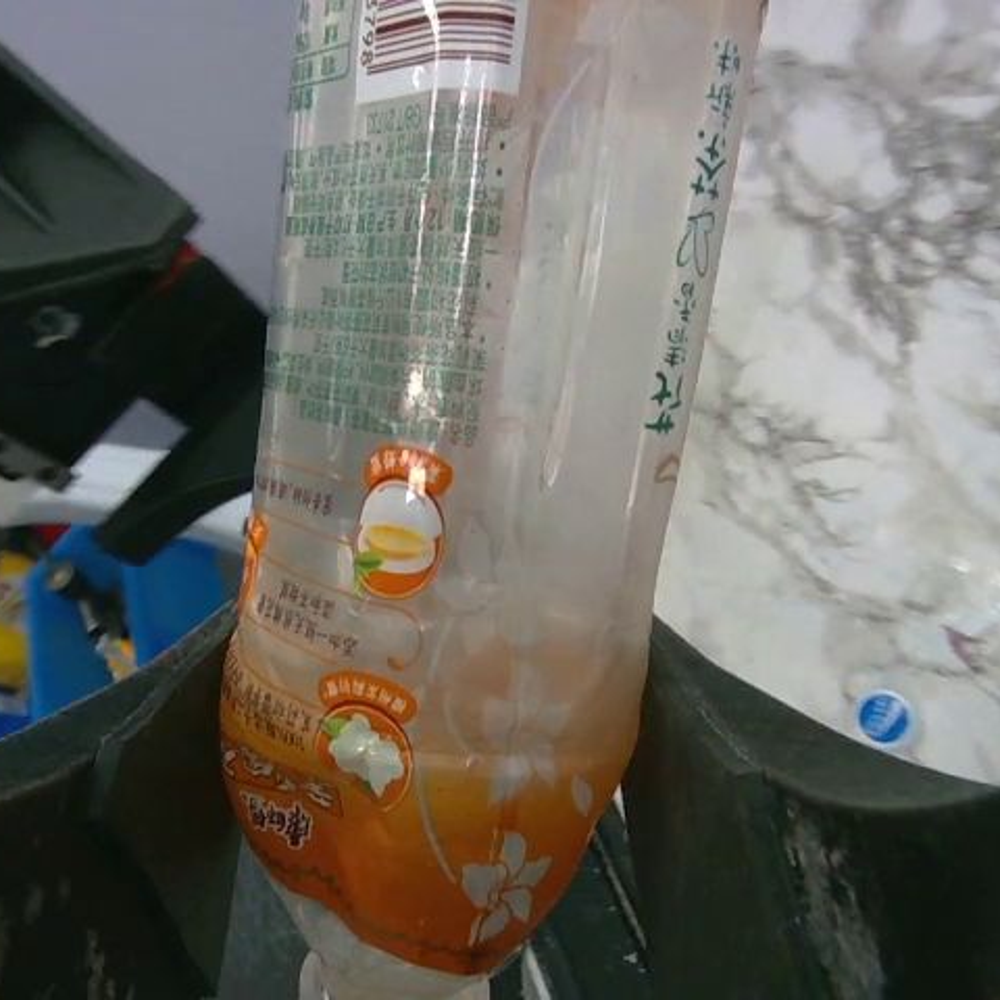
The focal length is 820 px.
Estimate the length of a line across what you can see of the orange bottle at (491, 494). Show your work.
Physical span ≈ 5.2 cm
Endpoints: (257, 468), (667, 515)
Span in pixels = √((667 − 257)² + (515 − 468)²) = 413 px
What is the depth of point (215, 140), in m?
0.641
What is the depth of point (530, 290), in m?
0.090
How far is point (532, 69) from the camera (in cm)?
8.6
